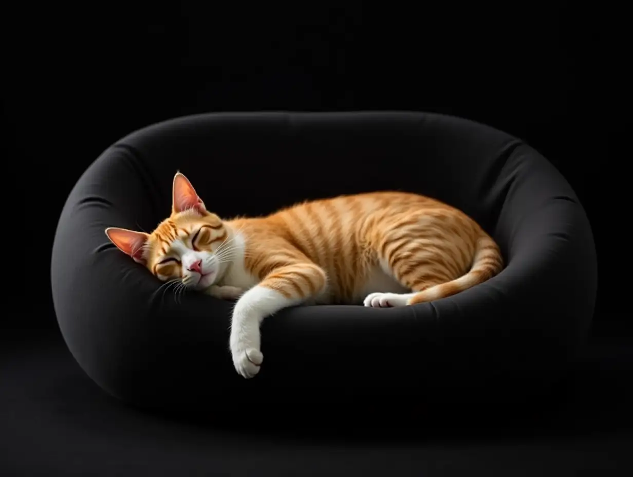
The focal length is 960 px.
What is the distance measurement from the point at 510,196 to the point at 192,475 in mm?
1587

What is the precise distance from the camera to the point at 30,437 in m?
2.67

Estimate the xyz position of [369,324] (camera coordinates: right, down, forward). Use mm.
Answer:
(143, 230, 2580)

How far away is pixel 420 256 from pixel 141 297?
0.85 m

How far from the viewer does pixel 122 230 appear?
277 cm

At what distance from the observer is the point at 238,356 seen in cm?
254

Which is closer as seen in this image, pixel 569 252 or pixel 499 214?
pixel 569 252

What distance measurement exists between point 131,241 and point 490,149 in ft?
4.69

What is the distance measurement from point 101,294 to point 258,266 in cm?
47

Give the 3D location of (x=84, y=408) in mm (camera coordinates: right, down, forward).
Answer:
(-702, 515, 2902)

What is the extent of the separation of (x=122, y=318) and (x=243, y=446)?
51cm

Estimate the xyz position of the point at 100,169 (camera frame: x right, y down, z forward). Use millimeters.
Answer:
(-745, -237, 3314)

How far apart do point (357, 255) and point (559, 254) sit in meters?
0.65

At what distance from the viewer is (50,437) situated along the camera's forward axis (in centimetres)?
267

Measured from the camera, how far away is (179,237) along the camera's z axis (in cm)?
275

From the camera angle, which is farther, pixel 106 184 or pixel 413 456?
pixel 106 184

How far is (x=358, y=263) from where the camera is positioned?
312cm

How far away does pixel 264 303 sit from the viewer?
8.57 feet

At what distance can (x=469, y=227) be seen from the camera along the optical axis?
3086mm

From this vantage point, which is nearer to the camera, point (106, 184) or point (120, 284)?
point (120, 284)

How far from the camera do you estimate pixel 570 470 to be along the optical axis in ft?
7.77
